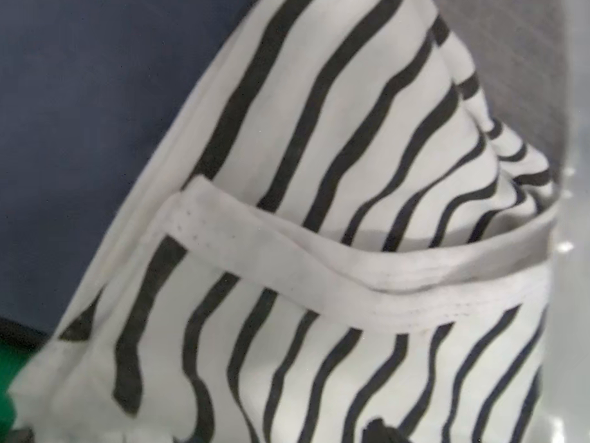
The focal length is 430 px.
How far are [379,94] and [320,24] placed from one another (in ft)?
0.089

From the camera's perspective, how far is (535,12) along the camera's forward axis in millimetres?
166

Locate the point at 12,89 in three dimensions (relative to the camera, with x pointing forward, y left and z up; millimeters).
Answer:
(94, 70, 31)

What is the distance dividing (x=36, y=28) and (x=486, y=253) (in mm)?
157

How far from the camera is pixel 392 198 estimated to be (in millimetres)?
150

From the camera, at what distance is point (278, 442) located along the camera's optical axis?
0.139m

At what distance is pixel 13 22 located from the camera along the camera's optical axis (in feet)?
0.299

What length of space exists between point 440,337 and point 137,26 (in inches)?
5.38

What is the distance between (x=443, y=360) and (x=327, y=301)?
5.4cm

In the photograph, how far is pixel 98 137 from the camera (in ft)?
0.351

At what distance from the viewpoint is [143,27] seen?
0.108 metres

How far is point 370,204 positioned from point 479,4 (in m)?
0.069

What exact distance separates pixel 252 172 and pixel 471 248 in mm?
85

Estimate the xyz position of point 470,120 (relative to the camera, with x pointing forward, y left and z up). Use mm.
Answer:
(157, -53, 30)

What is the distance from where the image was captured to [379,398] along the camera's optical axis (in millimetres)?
158

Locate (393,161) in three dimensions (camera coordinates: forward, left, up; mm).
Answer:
(145, -28, 17)

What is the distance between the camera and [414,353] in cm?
16.2

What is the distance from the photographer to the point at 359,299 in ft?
0.480
